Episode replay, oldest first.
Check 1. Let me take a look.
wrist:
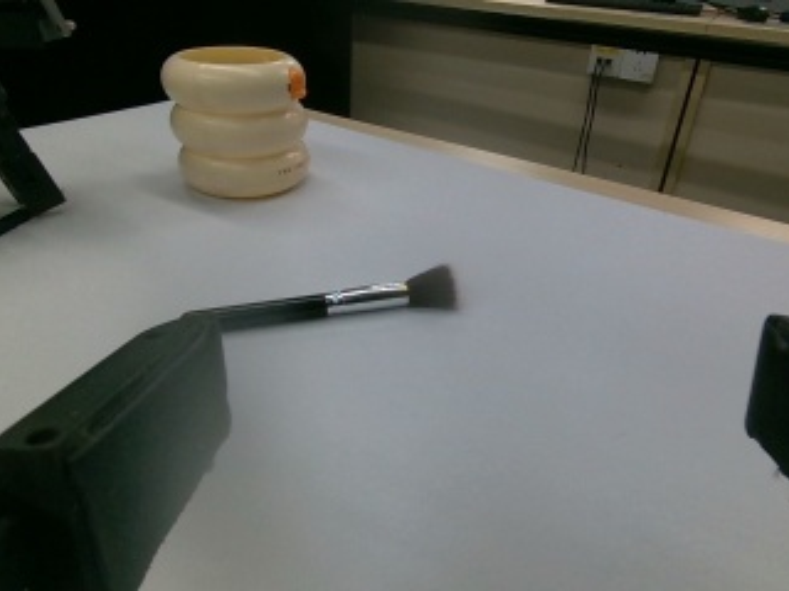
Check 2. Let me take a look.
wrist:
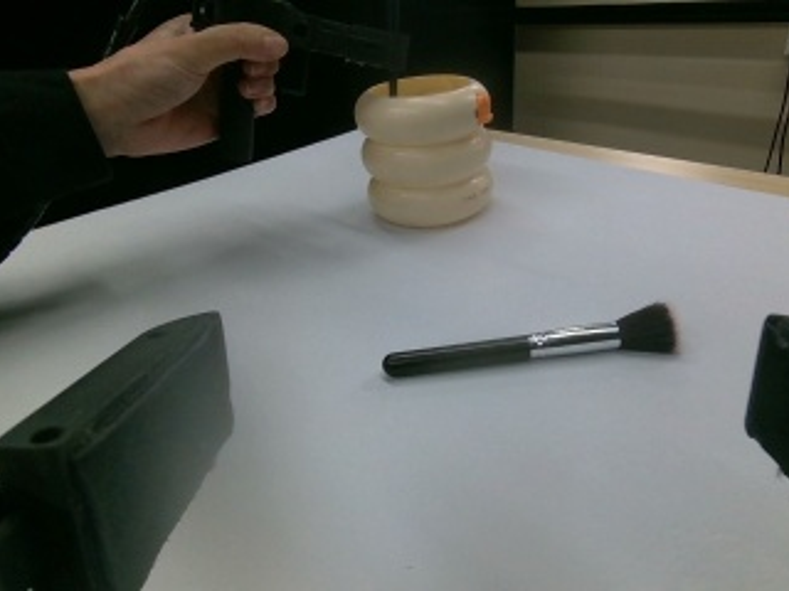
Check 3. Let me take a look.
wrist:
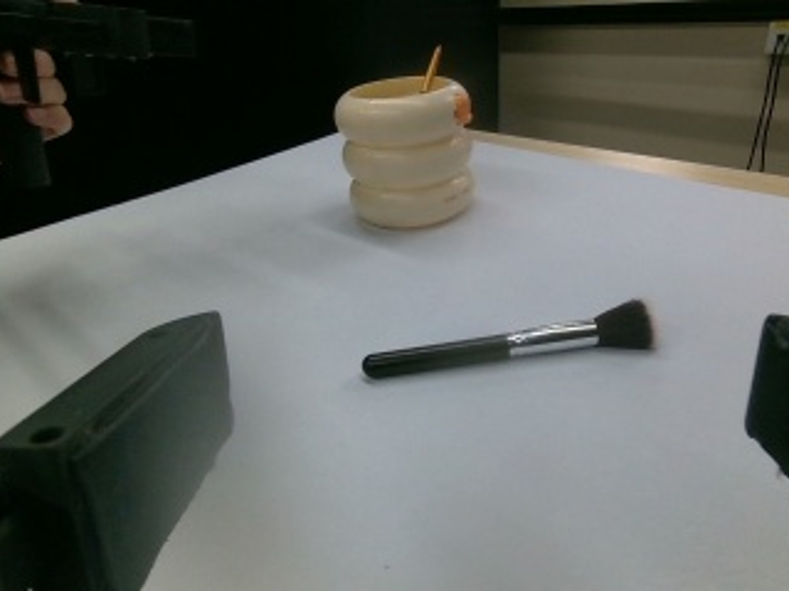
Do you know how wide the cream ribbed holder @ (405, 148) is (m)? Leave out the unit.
0.095
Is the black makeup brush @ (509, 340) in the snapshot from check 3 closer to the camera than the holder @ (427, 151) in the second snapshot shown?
yes
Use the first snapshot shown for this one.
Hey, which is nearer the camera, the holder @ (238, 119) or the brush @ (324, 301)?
brush
